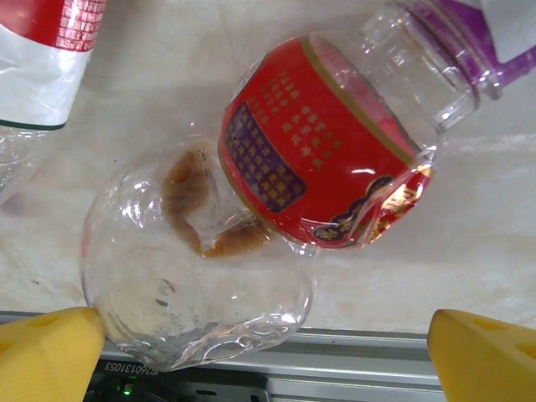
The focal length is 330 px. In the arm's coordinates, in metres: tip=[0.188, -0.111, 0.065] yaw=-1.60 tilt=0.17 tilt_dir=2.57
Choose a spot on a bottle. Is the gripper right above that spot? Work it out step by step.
Bottle: at (410, 66)
Spot straight below the gripper: (277, 207)
Error right in the image ≈ 0.037 m
Error up in the image ≈ 0.061 m
Image right, in the arm's axes = (cos(yaw), sin(yaw)) = (cos(-1.60), sin(-1.60)) = (-0.029, -1.000)
Image up, in the arm's axes = (-sin(yaw), cos(yaw)) = (1.000, -0.029)
Move = error right * image right + error up * image up = 0.037 * (-0.029, -1.000) + 0.061 * (1.000, -0.029) = (0.060, -0.039) m
Goal = tip + move = (0.188, -0.111) + (0.060, -0.039) = (0.248, -0.150) m
Distance to move = sqrt(0.060^2 + (-0.039)^2) = 0.072 m
Lined up (within 0.02 m)? 0.072 >= 0.02, so no
